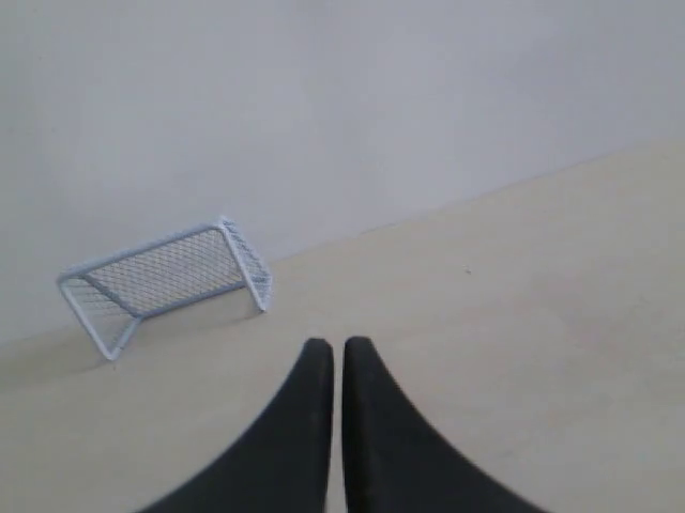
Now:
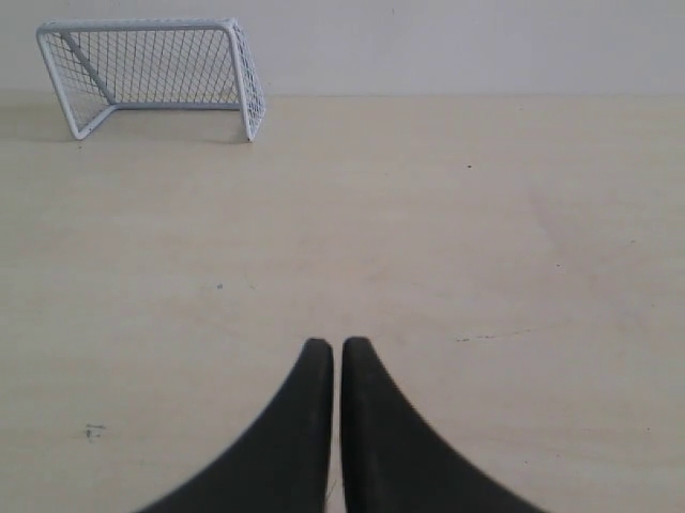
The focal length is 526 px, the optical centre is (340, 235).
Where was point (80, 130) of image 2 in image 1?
[111, 351]
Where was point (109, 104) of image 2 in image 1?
[134, 317]
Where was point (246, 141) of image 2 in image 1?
[260, 312]
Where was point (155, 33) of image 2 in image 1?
[159, 248]
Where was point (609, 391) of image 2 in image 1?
[666, 464]
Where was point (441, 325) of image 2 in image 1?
[485, 444]
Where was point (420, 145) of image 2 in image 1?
[416, 267]
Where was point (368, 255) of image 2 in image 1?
hidden
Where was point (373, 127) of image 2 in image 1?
[370, 264]
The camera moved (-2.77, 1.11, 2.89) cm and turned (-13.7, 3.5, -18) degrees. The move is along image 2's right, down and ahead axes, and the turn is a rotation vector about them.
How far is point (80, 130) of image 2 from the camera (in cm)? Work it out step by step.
Match in image 1: (111, 351)
Lens distortion: small
With the camera's turn undone = (111, 351) rotated by (13.7, -3.5, 18) degrees = (68, 144)
Shift in y = 144 − 130 = 14 px
Pixels from centre = 144 − 235 = -91 px
Depth = (focal length × move down − pixels from centre × move ahead) / shift = (526 × 1.11 − (-91) × 2.89) / 14 = (583.86 − (-262.99)) / 14 = 846.85 / 14 = 60.5 cm
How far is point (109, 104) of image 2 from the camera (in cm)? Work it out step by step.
Match in image 1: (134, 317)
Lens distortion: small
With the camera's turn undone = (134, 317) rotated by (13.7, -3.5, 18) degrees = (99, 118)
Shift in y = 118 − 104 = 14 px
Pixels from centre = 118 − 235 = -117 px
Depth = (focal length × move down − pixels from centre × move ahead) / shift = (526 × 1.11 − (-117) × 2.89) / 14 = (583.86 − (-338.13)) / 14 = 921.99 / 14 = 65.9 cm
